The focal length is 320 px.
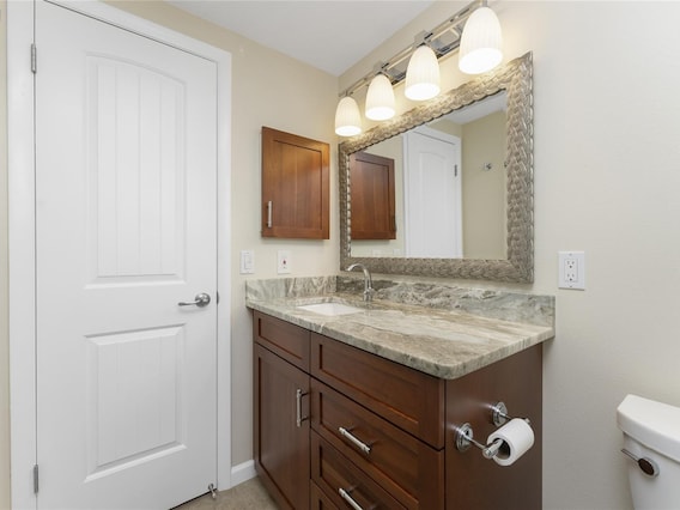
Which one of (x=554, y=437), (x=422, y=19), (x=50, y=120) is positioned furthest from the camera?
(x=422, y=19)

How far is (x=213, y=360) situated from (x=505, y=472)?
1294 mm

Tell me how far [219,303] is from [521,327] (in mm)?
1320

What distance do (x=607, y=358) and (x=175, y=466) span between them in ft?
5.81

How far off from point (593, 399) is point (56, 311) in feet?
6.24

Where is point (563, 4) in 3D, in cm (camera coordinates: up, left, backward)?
(82, -74, -103)

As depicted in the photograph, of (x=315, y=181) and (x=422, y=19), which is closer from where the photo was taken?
(x=422, y=19)

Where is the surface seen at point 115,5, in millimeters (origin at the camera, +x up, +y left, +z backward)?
(1032, 925, -1389)

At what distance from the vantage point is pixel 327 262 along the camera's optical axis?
200cm

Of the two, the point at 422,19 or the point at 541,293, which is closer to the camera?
the point at 541,293

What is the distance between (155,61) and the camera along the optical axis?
146cm

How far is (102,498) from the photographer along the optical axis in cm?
136

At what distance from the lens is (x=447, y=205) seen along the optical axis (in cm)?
143

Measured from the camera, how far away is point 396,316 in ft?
4.23

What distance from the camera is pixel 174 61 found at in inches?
59.4

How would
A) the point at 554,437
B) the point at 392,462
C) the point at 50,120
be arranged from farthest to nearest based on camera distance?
the point at 50,120 → the point at 554,437 → the point at 392,462

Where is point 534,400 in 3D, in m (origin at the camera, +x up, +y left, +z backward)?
(-0.49, -0.65, -1.05)

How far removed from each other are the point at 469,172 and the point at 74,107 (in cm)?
158

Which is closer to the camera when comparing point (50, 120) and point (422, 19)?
point (50, 120)

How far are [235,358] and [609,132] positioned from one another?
5.81 feet

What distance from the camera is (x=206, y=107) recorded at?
5.20 feet

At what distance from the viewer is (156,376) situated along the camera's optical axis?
1468mm

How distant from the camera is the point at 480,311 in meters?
1.26
